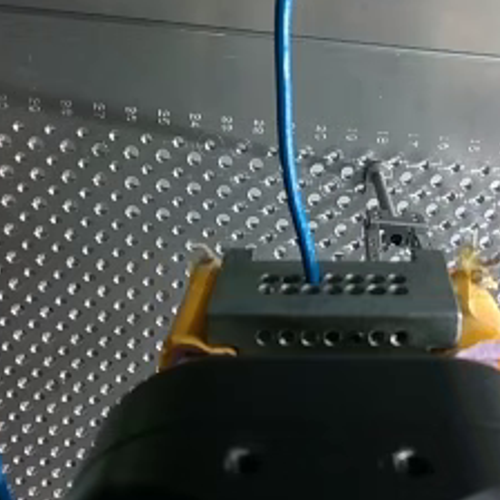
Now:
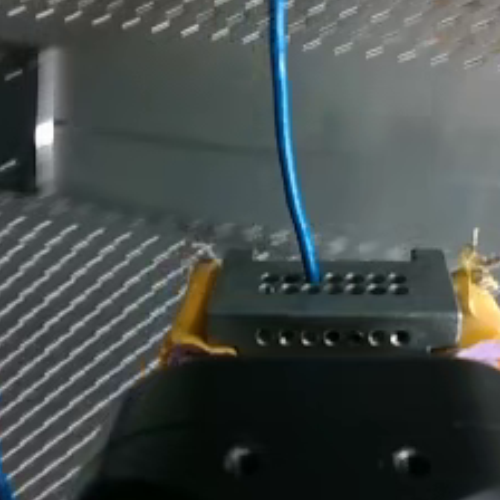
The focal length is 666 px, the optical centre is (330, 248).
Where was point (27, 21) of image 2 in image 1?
out of view
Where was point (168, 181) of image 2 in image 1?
[61, 63]
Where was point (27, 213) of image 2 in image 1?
out of view
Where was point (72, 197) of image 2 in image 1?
out of view
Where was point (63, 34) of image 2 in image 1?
out of view
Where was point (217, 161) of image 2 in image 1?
[117, 38]
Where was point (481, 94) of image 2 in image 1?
out of view
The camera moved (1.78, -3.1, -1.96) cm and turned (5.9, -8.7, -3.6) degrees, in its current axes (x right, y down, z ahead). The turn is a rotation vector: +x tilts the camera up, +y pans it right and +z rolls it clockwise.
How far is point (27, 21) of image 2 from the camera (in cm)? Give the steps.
In image 1: out of view, so can't triangulate
Depth by eye ≈ 44.0 cm
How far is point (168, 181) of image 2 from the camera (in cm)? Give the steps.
In image 1: (61, 63)
Lens distortion: small
With the camera's turn undone = (61, 63) rotated by (-5.9, 8.7, 3.6) degrees = (186, 130)
Parallax in y = 130 - 181 = -51 px
Pixels from centre = 130 - 248 = -118 px
Depth = (focal length * move down - pixels from centre * move ahead) / parallax = (666 * (-3.1) - (-118) * (-1.96)) / (-51) = (-2064.6 - 231.28) / (-51) = -2295.88 / (-51) = 45.0 cm
